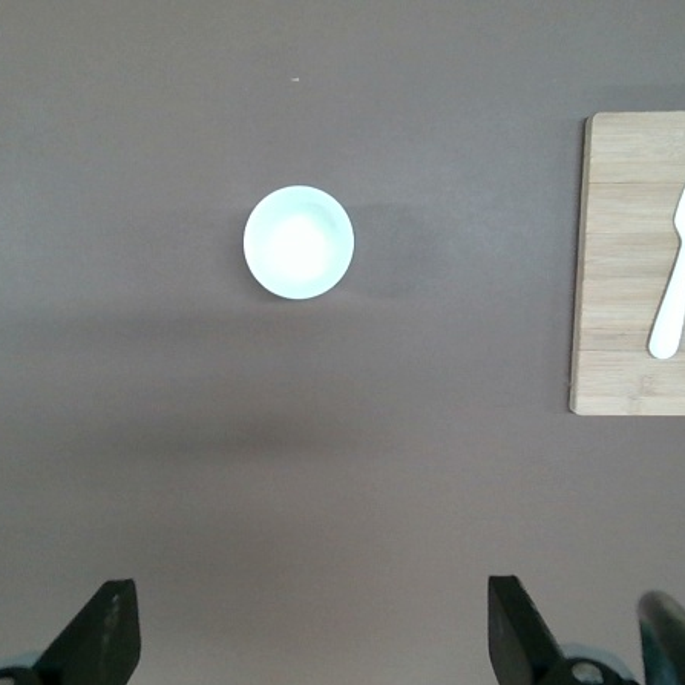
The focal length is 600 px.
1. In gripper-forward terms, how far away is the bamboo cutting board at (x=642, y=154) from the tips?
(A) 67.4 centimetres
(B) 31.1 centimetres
(B) 31.1 centimetres
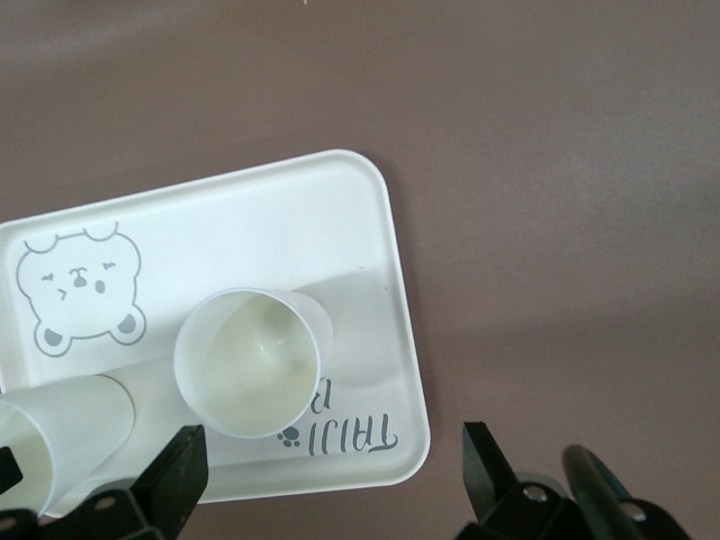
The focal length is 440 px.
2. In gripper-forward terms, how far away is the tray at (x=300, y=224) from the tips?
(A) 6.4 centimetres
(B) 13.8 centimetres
(B) 13.8 centimetres
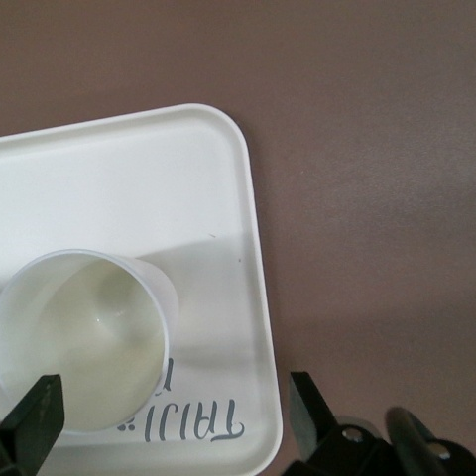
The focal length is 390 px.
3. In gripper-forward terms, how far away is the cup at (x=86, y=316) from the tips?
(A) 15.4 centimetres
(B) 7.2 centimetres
(B) 7.2 centimetres
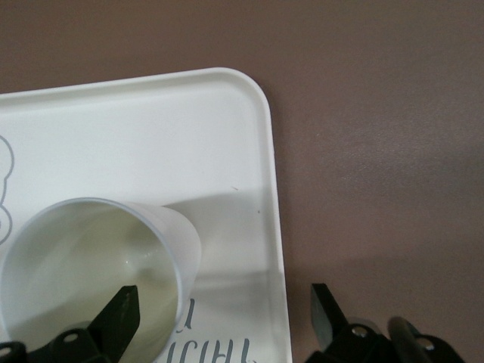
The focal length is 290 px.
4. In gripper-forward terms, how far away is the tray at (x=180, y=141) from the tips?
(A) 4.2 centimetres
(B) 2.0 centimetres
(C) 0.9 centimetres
(A) 4.2 centimetres
